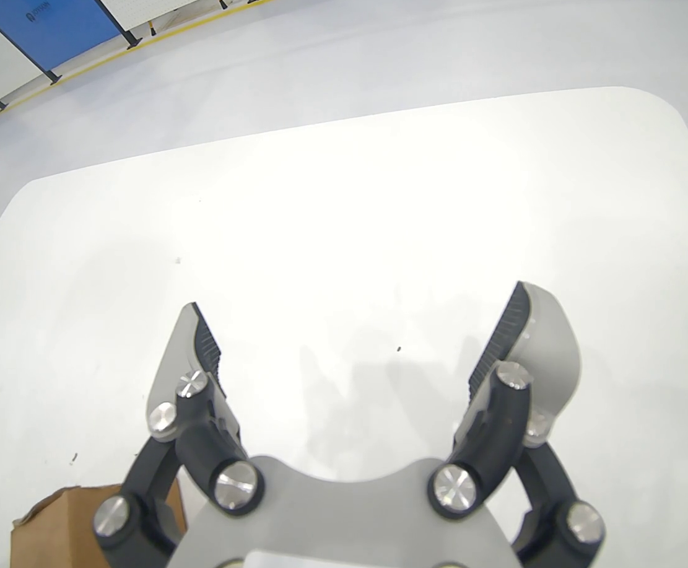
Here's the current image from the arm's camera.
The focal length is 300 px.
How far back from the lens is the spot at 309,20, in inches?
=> The camera is 78.1in from the spot at 309,20.
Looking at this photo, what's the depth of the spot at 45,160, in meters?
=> 2.394m from the camera.
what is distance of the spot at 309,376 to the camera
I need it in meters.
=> Around 0.226m.
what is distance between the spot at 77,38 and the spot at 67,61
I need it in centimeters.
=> Looks like 60.4cm.
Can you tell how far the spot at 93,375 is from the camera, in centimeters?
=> I'd say 28.5cm.
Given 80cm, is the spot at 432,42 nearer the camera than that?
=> nope
